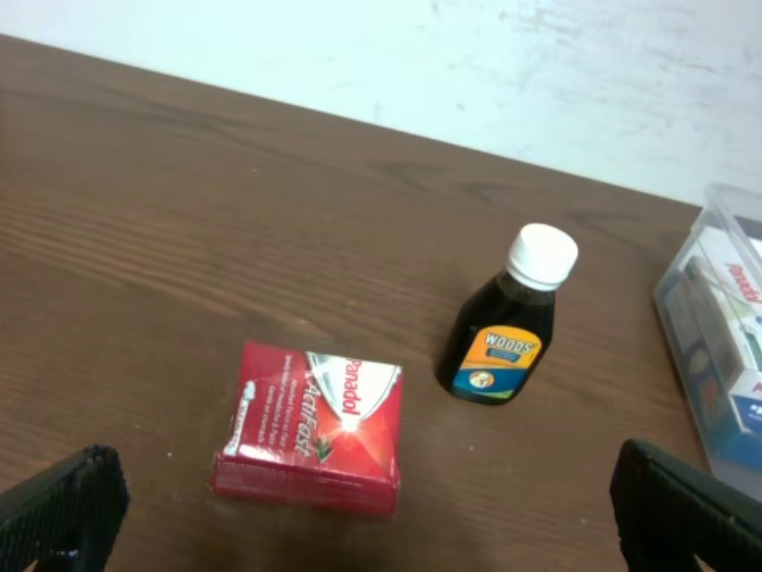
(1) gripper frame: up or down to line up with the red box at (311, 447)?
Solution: down
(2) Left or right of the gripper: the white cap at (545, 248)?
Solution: right
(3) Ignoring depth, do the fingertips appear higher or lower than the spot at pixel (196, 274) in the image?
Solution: Lower
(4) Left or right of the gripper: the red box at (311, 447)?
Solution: left
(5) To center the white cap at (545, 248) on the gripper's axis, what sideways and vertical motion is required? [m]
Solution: right 0.092, then down 0.021
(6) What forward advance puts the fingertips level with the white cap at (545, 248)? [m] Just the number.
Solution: 0.163
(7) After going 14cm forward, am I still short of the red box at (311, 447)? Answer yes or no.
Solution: No
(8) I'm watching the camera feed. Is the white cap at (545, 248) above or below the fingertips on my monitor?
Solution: Above
